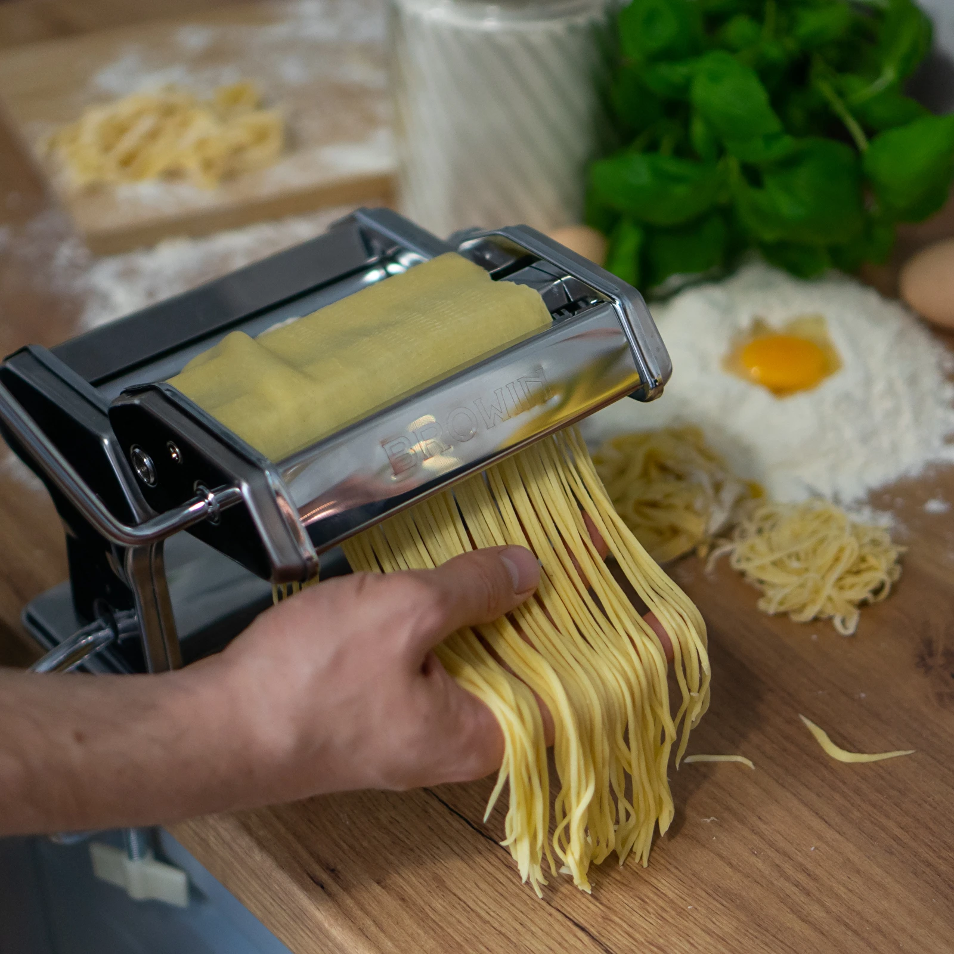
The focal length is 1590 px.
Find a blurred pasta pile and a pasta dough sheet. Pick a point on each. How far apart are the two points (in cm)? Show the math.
Blurred pasta pile: at (171, 138), depth ≈ 101.4 cm
Pasta dough sheet: at (358, 352), depth ≈ 55.8 cm
Difference across the image ≈ 23.0 cm
Depth difference = 101.4 - 55.8 = 45.6 cm
Straight-line distance = √(difference across the image² + depth difference²) = √(23.0² + 45.6²) = 51.1 cm
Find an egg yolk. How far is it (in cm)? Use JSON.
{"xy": [783, 362], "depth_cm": 79.9}
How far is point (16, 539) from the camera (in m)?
0.742
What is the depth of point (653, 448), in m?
0.734
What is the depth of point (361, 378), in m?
0.549
